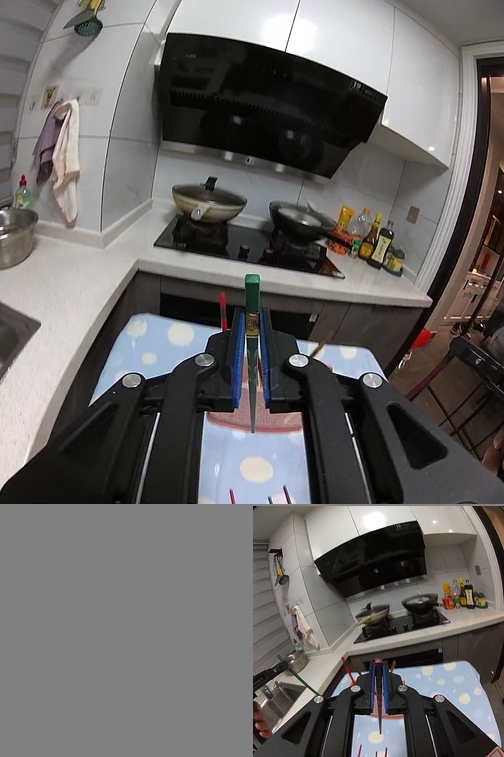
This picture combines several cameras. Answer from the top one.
Between the dotted blue cloth near 158,341 and pixel 355,344, the nearer to the camera turns out to be the dotted blue cloth near 158,341.
The green chopstick near 252,306 lies at a distance from the dotted blue cloth near 158,341 of about 0.456 metres.
The vector from pixel 318,340 to pixel 92,286 has a length of 0.858 metres.
From the viewpoint of this photo, pixel 235,223 is 1.274 metres away.
Measured point to point, pixel 355,344 and pixel 235,223 are 0.868 metres apart.
The green chopstick near 252,306 has a depth from the camera of 0.114 metres.
